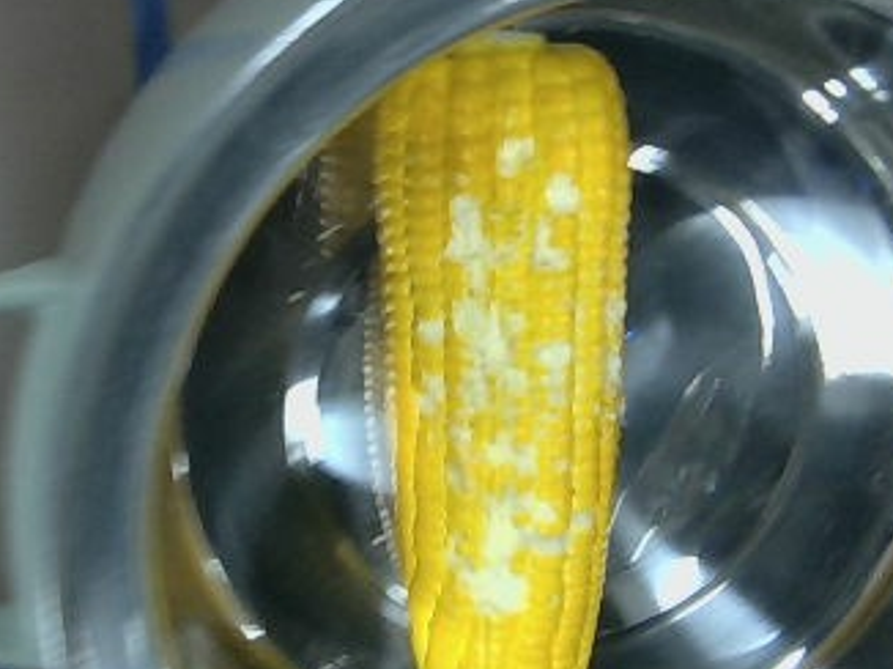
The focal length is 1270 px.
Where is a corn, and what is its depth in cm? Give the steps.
Location: (505, 135)
Edge pixels: (389, 428), (619, 418)
Size in the image = √((619 − 389)² + (428 − 418)²) = 230 px
Physical size ≈ 5.2 cm
Distance from the camera = focal length × physical size / size in the image = 1270 × 5.2 / 230 = 28.7 cm
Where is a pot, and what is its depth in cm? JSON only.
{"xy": [883, 527], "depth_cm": 34.3}
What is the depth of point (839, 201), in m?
0.33
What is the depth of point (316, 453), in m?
0.32
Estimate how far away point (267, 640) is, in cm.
32.2
